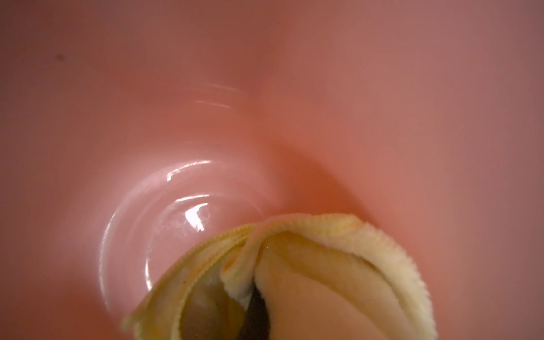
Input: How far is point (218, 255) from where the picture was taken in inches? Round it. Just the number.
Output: 4
